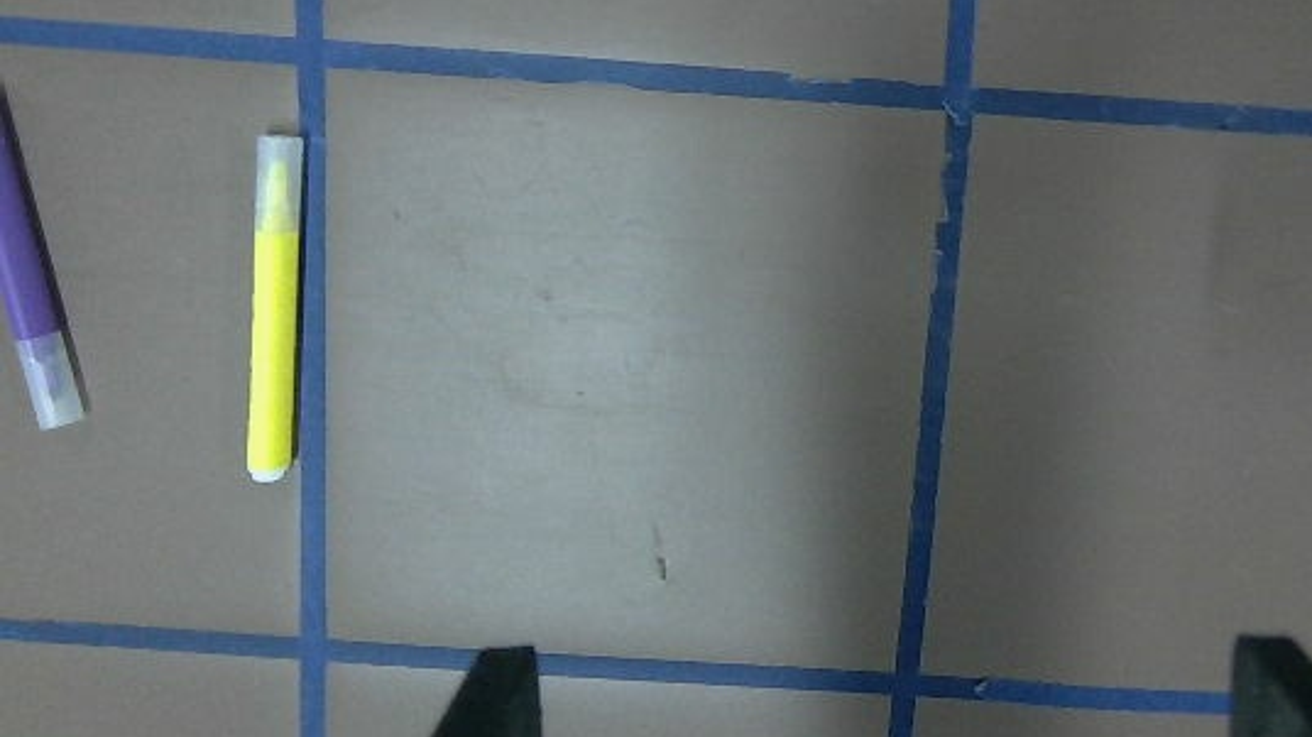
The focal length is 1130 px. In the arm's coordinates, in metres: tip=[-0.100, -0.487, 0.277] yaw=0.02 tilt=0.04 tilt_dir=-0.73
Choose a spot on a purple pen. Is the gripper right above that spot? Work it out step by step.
Purple pen: at (25, 277)
Where the gripper would land: (808, 308)
Gap right in the picture ≈ -0.291 m
Gap up in the picture ≈ 0.022 m
Picture right, in the arm's axes = (cos(yaw), sin(yaw)) = (cos(0.02), sin(0.02)) = (1.000, 0.020)
Picture up, in the arm's axes = (-sin(yaw), cos(yaw)) = (-0.020, 1.000)
Move = gap right * picture right + gap up * picture up = -0.291 * (1.000, 0.020) + 0.022 * (-0.020, 1.000) = (-0.291, 0.016) m
New position = tip + move = (-0.100, -0.487) + (-0.291, 0.016) = (-0.391, -0.471) m
Distance to move = sqrt((-0.291)^2 + 0.016^2) = 0.291 m
Lined up (within 0.02 m)? 0.291 >= 0.02, so no
